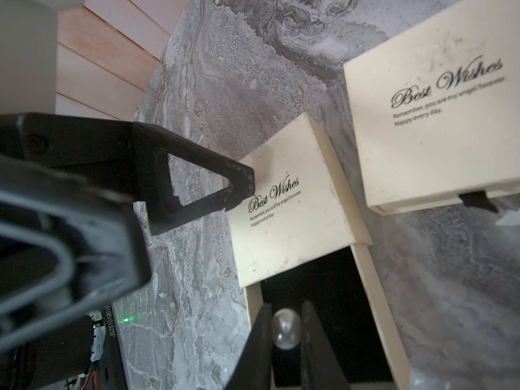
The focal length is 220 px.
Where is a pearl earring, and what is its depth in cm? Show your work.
Pixel: (285, 329)
Opposite edges: (272, 329), (301, 329)
Size in pixels = 301 - 272 = 29 px
True size ≈ 1.1 cm
Depth = focal length * true size / size in pixels = 220 * 1.1 / 29 = 8.3 cm
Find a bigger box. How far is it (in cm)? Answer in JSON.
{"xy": [461, 101], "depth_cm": 9.0}
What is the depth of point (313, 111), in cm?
17.5
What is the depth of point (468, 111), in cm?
8.8
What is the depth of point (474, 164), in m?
0.08
